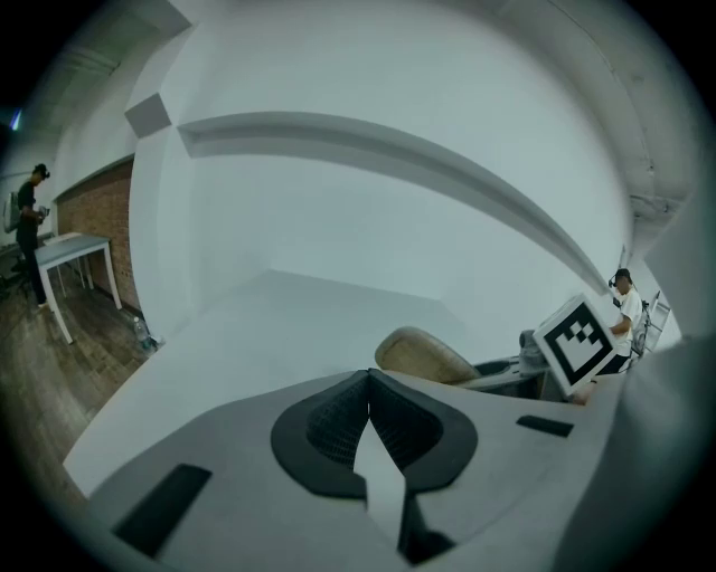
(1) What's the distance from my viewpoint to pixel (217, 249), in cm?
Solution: 78.5 cm.
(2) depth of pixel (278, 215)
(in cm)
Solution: 75.2 cm.
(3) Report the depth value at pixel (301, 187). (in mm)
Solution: 711 mm.
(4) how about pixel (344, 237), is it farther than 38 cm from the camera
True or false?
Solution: True.
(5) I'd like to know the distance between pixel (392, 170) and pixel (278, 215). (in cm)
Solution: 59.3 cm.
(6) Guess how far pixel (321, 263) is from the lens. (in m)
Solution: 0.860 m.
